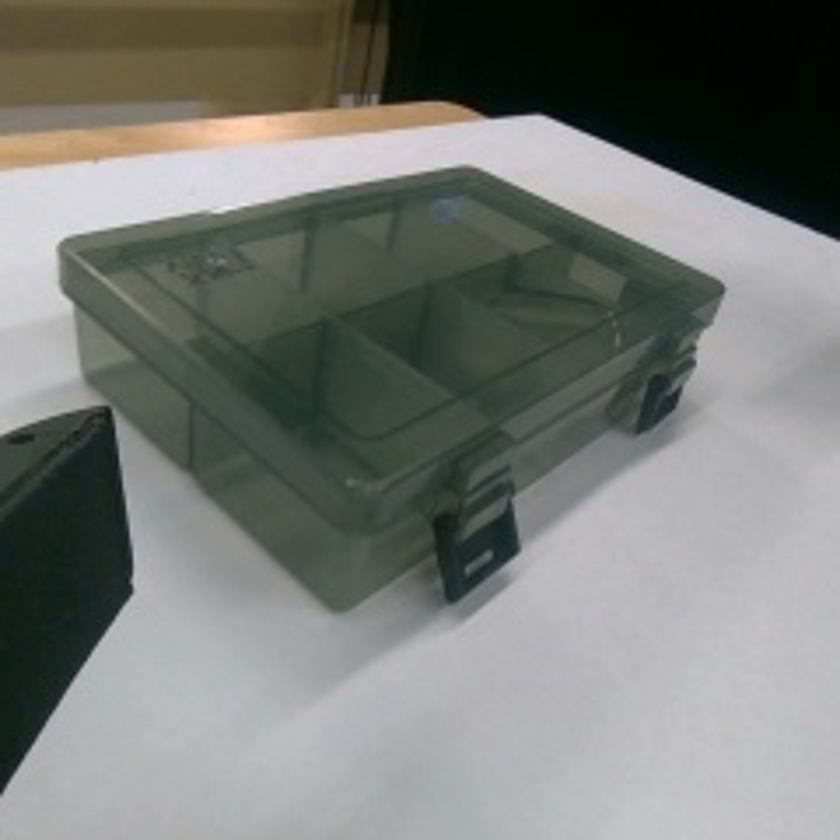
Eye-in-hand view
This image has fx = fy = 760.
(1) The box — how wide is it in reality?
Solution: 18.2 centimeters.
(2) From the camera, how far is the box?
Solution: 21.7 centimeters.
